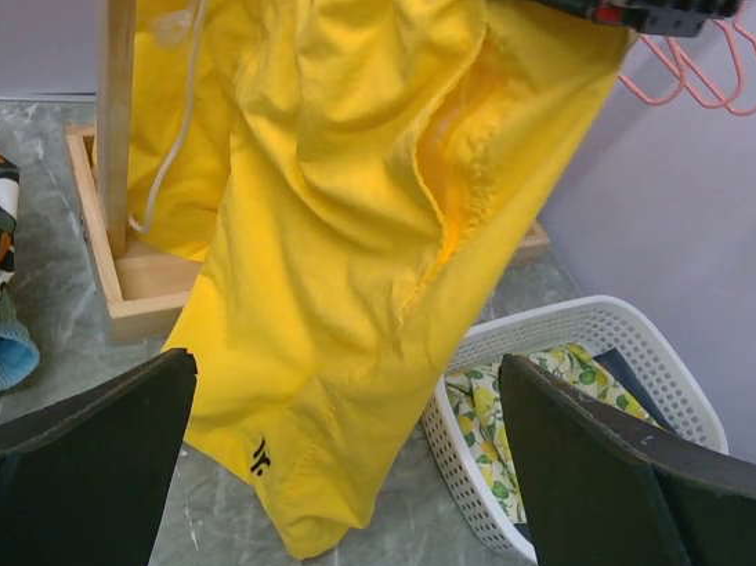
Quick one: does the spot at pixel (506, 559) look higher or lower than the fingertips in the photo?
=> Lower
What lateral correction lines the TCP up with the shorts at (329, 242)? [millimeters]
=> Left by 21mm
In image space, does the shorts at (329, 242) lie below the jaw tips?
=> No
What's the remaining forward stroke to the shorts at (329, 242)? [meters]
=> 0.167m
